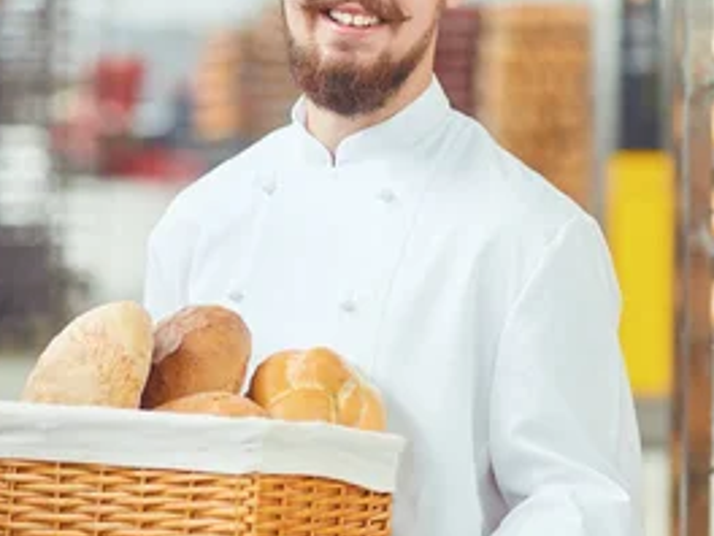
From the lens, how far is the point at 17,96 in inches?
408

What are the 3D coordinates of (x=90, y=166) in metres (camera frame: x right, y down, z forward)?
(-2.10, -0.80, 16.99)

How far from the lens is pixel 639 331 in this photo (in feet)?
27.0

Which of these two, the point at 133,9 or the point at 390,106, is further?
the point at 133,9

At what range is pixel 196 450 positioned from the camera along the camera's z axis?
172 centimetres

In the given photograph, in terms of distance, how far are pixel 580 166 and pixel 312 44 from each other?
25.4 feet

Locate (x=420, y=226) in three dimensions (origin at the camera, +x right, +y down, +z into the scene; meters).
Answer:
(0.06, -0.04, 2.15)

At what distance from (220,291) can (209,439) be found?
0.56m

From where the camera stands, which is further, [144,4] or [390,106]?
[144,4]

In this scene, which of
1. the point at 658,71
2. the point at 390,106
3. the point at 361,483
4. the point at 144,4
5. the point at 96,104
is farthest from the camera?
the point at 144,4

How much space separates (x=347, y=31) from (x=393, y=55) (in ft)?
0.17

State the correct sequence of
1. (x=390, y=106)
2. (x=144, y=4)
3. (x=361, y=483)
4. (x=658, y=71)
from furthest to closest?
(x=144, y=4) > (x=658, y=71) > (x=390, y=106) > (x=361, y=483)

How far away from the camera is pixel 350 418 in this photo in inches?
74.7

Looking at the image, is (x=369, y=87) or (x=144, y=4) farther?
(x=144, y=4)

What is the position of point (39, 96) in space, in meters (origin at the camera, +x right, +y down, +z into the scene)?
(-1.54, -0.83, 10.40)

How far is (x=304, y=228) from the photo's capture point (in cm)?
219

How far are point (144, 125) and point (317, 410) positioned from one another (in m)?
18.6

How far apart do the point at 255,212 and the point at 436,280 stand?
0.24m

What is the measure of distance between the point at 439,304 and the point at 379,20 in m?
0.28

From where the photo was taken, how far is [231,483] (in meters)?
1.72

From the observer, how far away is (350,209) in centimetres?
217

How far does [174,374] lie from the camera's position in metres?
1.93

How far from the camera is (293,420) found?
5.86 ft
